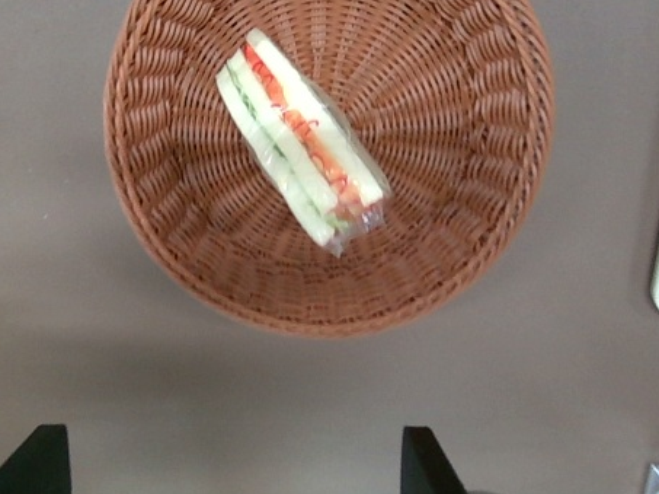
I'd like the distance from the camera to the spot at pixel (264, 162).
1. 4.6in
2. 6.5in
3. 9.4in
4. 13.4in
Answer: 4
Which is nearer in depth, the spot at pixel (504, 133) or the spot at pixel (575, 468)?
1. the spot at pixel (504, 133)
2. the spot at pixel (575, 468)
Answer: 1
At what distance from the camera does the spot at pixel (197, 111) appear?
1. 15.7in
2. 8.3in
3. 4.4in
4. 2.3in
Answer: 1
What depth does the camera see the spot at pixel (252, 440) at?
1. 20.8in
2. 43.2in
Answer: 1
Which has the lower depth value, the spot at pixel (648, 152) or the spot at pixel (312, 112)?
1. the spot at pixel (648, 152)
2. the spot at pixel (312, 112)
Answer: 2
